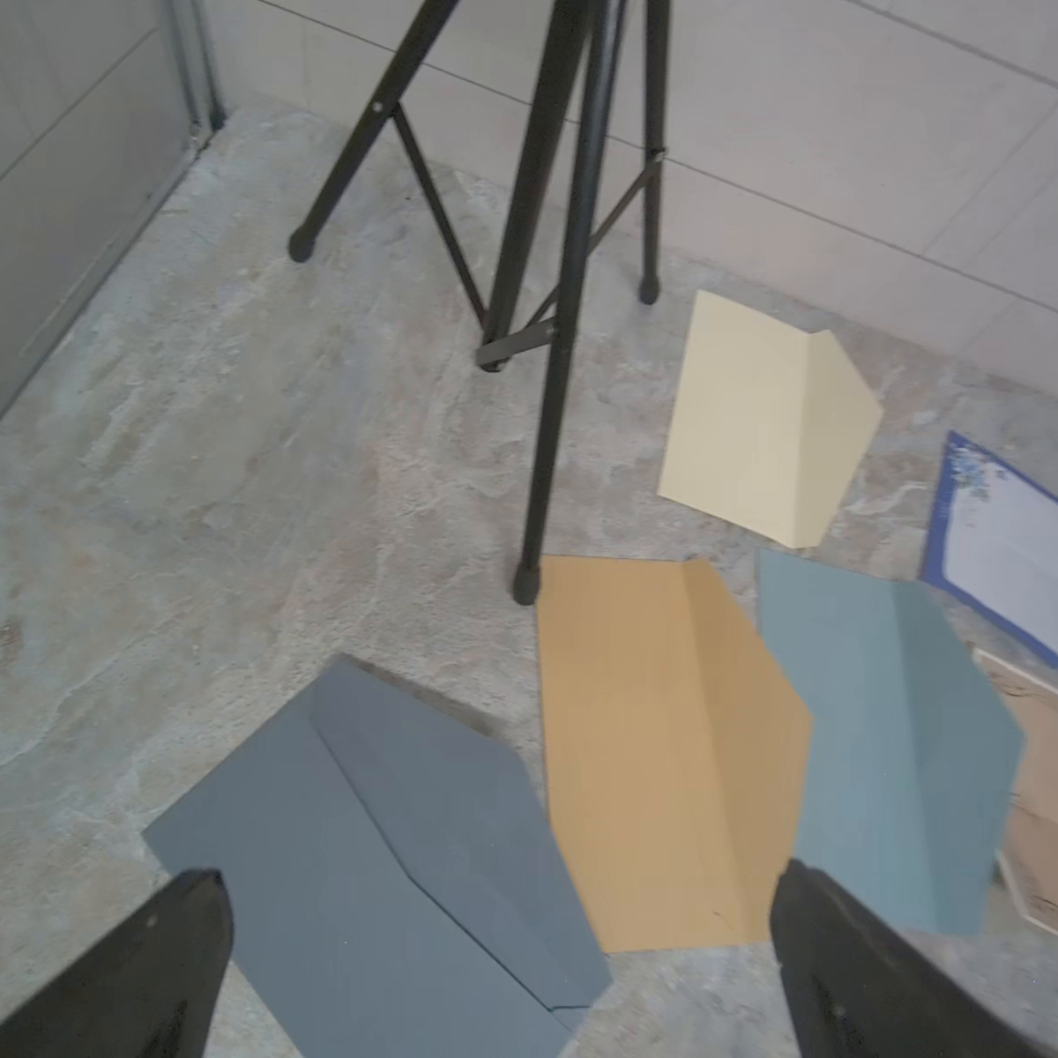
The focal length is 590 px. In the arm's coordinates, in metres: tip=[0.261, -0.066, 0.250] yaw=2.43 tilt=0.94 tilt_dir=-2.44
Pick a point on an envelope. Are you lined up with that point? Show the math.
Envelope: pixel (412, 931)
Where the gripper would land if lowered straight down: (404, 872)
Gap right in the picture ≈ 0.006 m
Gap up in the picture ≈ -0.025 m
Picture right, in the arm's axes = (cos(yaw), sin(yaw)) = (cos(2.43), sin(2.43)) = (-0.757, 0.653)
Picture up, in the arm's axes = (-sin(yaw), cos(yaw)) = (-0.653, -0.757)
Move = gap right × picture right + gap up × picture up = 0.006 × (-0.757, 0.653) + (-0.025) × (-0.653, -0.757) = (0.012, 0.023) m
Goal = tip + move = (0.261, -0.066) + (0.012, 0.023) = (0.273, -0.043) m
Distance to move = √(0.012² + 0.023²) = 0.026 m
Lined up (within 0.02 m)? 0.026 ≥ 0.02, so no
